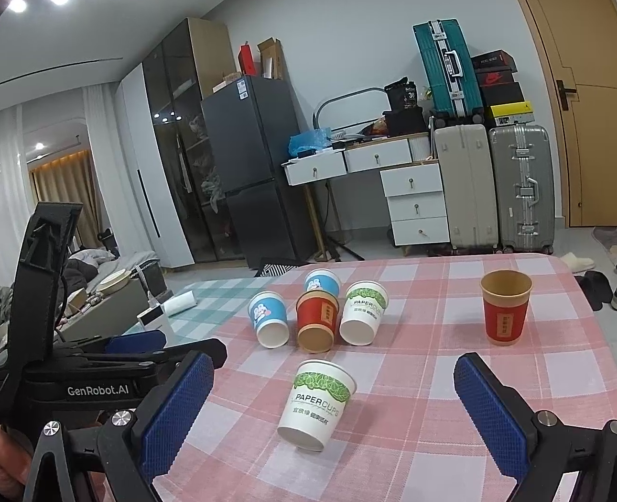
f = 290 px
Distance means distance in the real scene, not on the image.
Measure the straight-line distance from the point at (539, 89) to the point at (296, 119). Round it.
6 ft

Measure the straight-line distance from the point at (119, 187) to the point at (364, 403). Round it.
12 ft

Measure the straight-line distance from the point at (391, 453) to the point at (522, 109). Round it.
6 ft

I need to know: is the point at (119, 187) nearer the camera than the point at (364, 403) is? Reply YES or NO.
NO

What's the distance from my viewpoint to the point at (296, 119)? Round it.
7 ft

Taking 2 ft as the threshold, is the point at (539, 89) beyond it from the camera? Reply YES or NO.
YES

